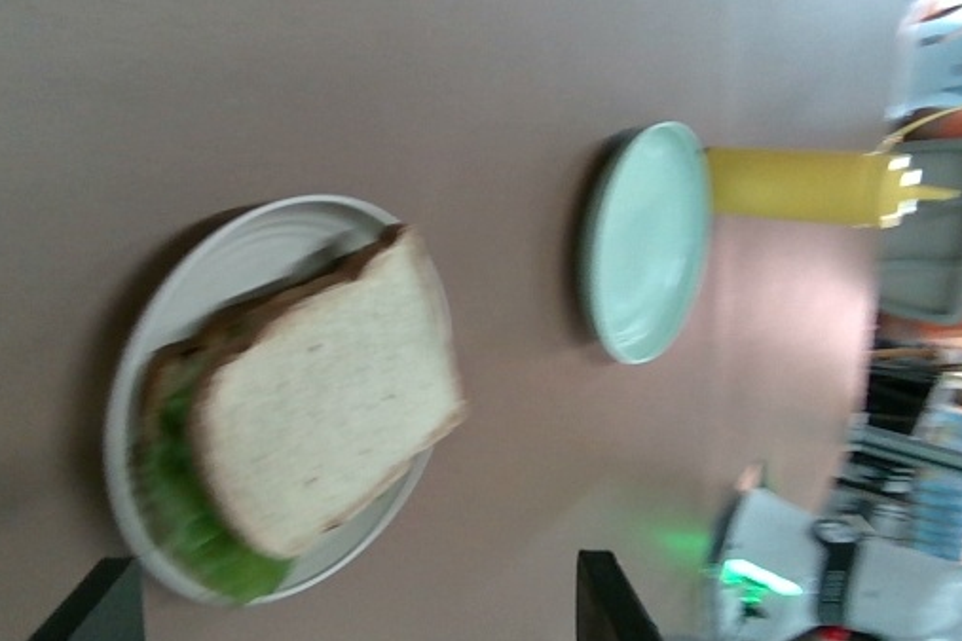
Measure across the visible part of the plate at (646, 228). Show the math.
Real size ≈ 19.4 cm
Edges: (627, 363), (661, 124)
Size in the image = √((661 - 627)² + (363 - 124)²) = 241 px
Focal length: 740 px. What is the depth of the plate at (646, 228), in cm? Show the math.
Depth = focal length · real size / size in the image = 740 · 19.4 / 241 = 59.6 cm
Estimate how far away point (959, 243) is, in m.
1.66
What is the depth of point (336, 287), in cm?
32.9
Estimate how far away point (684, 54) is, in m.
0.65
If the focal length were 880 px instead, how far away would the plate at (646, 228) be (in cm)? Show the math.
Depth = focal length · real size / size in the image = 880 · 19.4 / 241 = 70.8 cm
